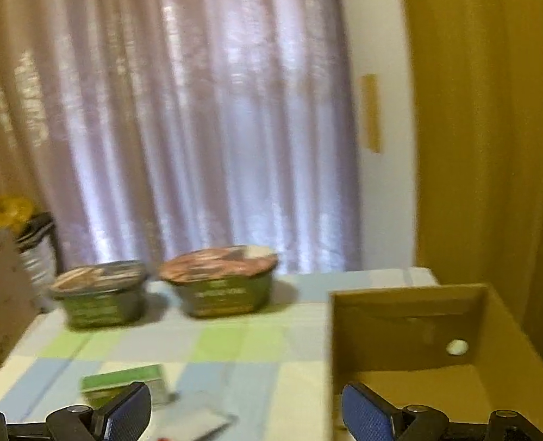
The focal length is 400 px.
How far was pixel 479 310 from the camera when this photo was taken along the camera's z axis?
0.472 meters

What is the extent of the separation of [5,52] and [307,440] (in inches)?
77.63

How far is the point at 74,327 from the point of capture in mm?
705

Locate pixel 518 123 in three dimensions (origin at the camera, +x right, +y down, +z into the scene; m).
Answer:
(0.499, -0.217, 0.700)

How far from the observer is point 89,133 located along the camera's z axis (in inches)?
61.96

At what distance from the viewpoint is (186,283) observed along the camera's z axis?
0.658 metres

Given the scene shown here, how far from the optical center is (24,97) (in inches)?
61.37

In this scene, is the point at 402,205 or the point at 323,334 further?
the point at 402,205

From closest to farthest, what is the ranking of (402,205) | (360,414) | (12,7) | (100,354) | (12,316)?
(360,414) → (100,354) → (402,205) → (12,316) → (12,7)

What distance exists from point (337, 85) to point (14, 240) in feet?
4.546

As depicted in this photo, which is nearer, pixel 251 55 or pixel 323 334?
pixel 323 334

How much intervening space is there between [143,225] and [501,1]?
4.992ft

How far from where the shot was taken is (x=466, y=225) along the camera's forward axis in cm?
77.3

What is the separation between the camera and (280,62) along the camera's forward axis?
149.3 centimetres

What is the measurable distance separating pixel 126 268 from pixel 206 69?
1.055 meters

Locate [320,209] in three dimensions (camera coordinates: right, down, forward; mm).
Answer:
(200, -48, 1667)

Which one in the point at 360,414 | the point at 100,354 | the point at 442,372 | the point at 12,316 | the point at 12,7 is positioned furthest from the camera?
the point at 12,7

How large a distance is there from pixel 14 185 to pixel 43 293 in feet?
1.954

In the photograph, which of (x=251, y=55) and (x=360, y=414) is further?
(x=251, y=55)

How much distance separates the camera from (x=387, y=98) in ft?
3.052

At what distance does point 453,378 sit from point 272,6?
1421 millimetres

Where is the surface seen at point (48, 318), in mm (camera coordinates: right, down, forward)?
(-467, 193, 744)

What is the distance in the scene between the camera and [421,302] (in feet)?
1.567
